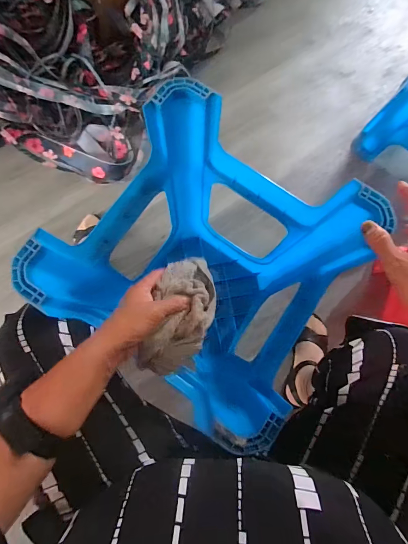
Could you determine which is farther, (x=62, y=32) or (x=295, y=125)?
(x=295, y=125)

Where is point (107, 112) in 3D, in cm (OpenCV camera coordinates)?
(-25.0, -41.5, 83.5)

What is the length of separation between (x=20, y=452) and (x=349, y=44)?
1.37 metres

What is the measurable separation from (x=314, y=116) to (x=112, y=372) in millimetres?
975

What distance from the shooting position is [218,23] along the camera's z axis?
102.7 cm

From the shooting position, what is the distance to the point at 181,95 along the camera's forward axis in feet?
1.58

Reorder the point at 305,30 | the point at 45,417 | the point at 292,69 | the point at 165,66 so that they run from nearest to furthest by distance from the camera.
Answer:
the point at 45,417 → the point at 165,66 → the point at 292,69 → the point at 305,30

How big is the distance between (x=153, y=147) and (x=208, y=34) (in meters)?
0.65

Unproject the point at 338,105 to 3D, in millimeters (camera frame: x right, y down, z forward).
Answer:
(421, -522, 1006)

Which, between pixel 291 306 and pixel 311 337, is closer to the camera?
pixel 291 306

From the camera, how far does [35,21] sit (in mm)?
714

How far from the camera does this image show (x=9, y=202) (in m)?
0.94

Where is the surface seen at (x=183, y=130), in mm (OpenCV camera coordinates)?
(-35, -244, 551)

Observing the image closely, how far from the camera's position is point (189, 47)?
0.95 metres

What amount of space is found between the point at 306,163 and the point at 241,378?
0.71 meters

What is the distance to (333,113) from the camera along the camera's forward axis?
1001 mm

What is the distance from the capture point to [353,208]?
0.47m

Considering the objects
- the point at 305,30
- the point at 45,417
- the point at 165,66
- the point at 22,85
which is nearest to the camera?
the point at 45,417

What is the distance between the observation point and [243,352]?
2.369ft

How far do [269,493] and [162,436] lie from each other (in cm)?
20.5

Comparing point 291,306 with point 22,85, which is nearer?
point 291,306

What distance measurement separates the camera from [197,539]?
0.767 feet

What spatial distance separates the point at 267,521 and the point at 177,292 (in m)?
0.24
